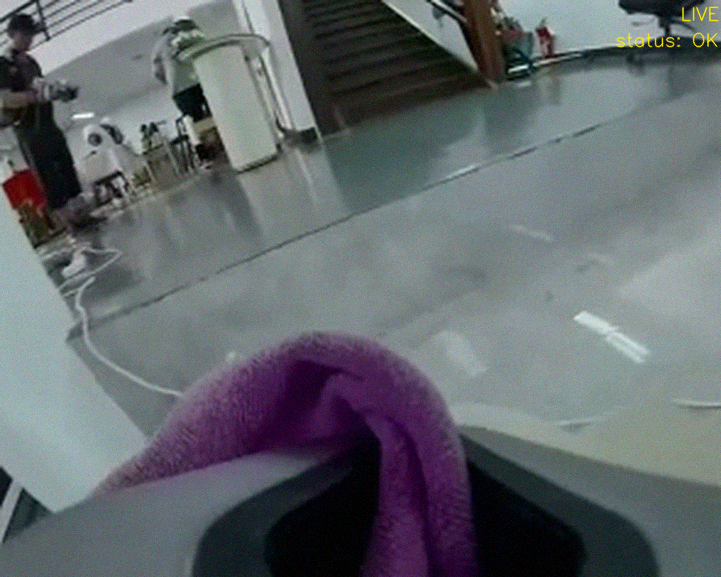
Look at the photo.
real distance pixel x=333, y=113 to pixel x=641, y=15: 2.49 metres
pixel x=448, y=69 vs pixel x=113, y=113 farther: pixel x=113, y=113
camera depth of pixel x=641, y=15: 1.82 metres
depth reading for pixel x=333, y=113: 2.32 metres
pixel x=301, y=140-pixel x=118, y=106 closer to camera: pixel x=301, y=140
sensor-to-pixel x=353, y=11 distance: 3.21 metres
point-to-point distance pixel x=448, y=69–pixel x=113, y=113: 6.08 metres
